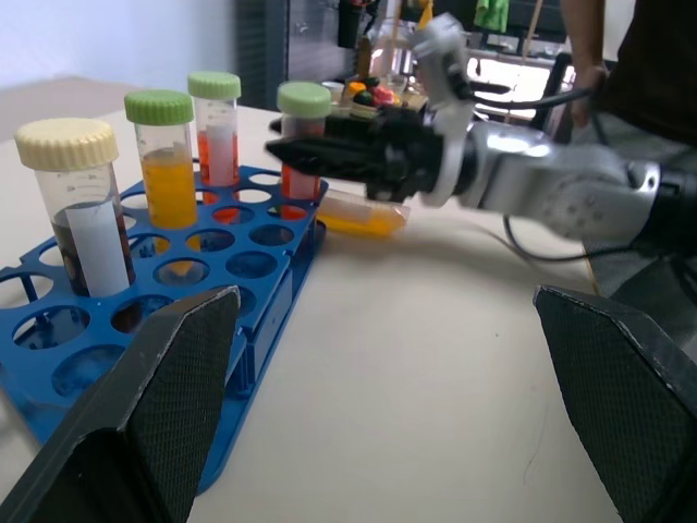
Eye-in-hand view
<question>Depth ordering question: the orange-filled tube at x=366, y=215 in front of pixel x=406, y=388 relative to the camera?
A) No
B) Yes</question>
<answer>A</answer>
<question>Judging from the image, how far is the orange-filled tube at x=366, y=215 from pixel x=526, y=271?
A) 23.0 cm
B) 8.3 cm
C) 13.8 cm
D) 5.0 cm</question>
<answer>C</answer>
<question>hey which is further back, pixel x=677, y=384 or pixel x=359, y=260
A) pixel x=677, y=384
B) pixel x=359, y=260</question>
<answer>B</answer>
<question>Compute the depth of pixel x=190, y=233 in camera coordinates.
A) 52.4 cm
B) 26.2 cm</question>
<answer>B</answer>
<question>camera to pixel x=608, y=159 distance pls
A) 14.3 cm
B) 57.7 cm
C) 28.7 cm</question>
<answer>C</answer>
